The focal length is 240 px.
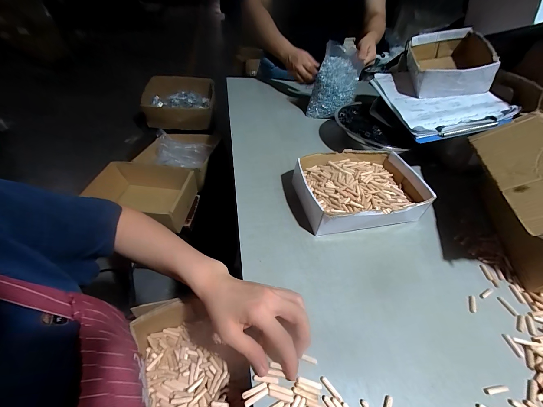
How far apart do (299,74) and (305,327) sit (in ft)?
2.516

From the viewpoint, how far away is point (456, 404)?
29.2 cm

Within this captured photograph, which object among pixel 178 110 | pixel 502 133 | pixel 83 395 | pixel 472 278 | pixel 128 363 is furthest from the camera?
pixel 178 110

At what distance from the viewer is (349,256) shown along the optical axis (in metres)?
0.423

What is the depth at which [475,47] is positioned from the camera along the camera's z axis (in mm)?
642

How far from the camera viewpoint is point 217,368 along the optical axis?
0.361m

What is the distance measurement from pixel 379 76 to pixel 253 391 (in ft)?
2.544

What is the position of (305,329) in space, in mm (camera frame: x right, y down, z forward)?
(42, 156, 300)

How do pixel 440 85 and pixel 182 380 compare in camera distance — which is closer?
pixel 182 380

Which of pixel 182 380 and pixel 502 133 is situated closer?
pixel 182 380

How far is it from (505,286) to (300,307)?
1.200ft

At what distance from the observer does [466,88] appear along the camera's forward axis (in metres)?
0.559

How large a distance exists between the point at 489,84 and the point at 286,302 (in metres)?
0.664

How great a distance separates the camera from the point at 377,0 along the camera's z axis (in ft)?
2.640

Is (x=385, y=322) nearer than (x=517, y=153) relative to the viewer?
Yes

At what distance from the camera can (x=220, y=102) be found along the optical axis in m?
1.152

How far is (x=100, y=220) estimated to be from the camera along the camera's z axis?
1.067ft

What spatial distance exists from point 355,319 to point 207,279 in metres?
0.220

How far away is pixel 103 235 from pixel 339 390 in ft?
1.203

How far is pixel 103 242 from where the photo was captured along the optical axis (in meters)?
0.343

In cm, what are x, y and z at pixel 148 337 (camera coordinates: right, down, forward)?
(-21.4, 23.4, 42.0)

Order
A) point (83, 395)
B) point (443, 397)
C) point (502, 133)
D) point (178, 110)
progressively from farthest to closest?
point (178, 110) → point (502, 133) → point (443, 397) → point (83, 395)

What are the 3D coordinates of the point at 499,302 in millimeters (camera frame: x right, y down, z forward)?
(362, 158, 384)
